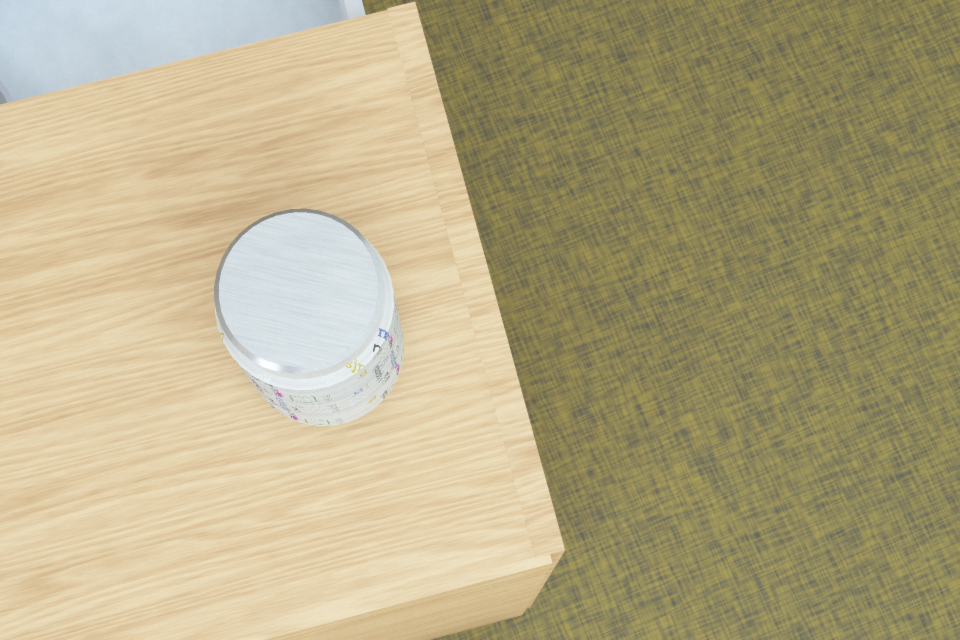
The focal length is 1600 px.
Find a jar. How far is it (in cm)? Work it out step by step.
Pixel: (310, 316)
Endpoints: (221, 337), (394, 299)
Span in pixels = sqrt((394 - 221)**2 + (337 - 299)**2) = 177 px
Physical span ~ 6.4 cm
Distance = focal length * physical span / span in pixels = 1600 * 6.4 / 177 = 57.9 cm
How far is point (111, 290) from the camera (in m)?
0.666
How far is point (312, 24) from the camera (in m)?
0.851
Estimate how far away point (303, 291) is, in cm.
55.7
